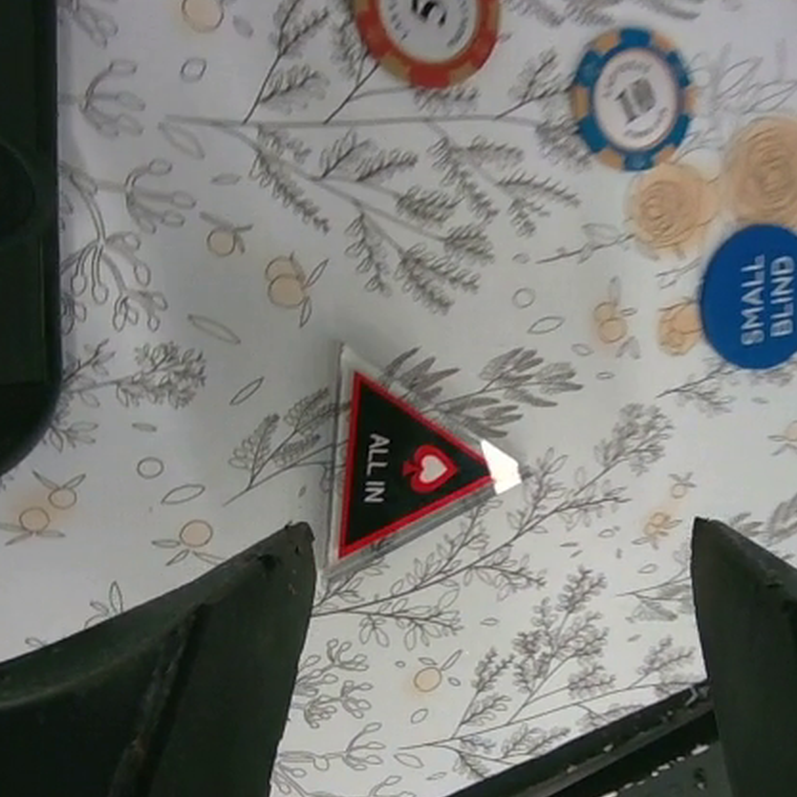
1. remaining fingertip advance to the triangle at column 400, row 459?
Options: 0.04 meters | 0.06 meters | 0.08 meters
0.06 meters
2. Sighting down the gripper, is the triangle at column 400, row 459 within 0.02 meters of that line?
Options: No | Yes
No
